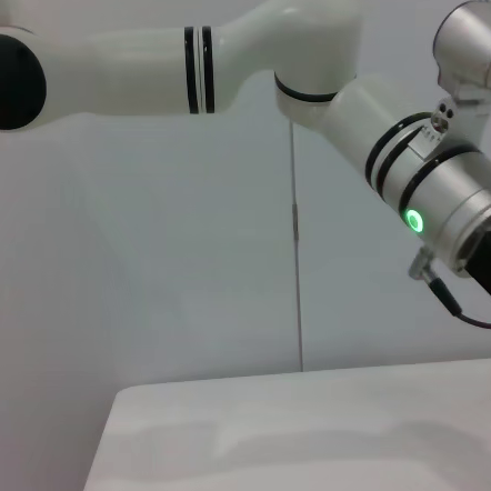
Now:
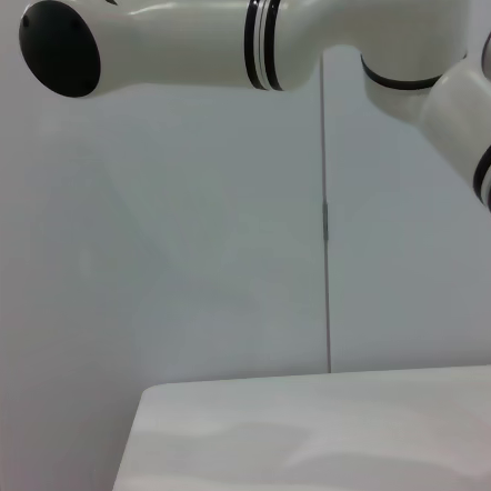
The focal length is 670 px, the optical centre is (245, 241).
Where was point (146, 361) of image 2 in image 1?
[119, 363]
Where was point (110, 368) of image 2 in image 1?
[83, 370]
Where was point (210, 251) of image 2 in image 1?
[182, 254]
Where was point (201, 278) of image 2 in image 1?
[173, 280]
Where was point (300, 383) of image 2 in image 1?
[271, 383]
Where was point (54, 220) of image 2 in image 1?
[26, 224]
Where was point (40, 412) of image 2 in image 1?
[14, 414]
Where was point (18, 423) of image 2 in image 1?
out of view
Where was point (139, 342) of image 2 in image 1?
[112, 344]
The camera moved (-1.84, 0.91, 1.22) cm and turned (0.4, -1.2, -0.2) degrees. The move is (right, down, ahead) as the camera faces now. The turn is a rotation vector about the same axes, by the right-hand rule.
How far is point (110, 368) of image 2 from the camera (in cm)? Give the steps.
In image 1: (83, 370)
Lens distortion: small
Without the rotation = (83, 370) rotated by (-0.4, 1.2, 0.2) degrees = (97, 374)
Shift in x = 97 - 110 = -13 px
Pixels from centre = 97 - 245 = -148 px
Depth = (focal length × move right - pixels from centre × move ahead) / shift = (670 × (-1.84) - (-148) × 1.22) / (-13) = (-1232.8 - (-180.56)) / (-13) = -1052.24 / (-13) = 80.9 cm
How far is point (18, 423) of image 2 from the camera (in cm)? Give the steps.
In image 1: out of view, so can't triangulate
Depth by eye ≈ 80.7 cm
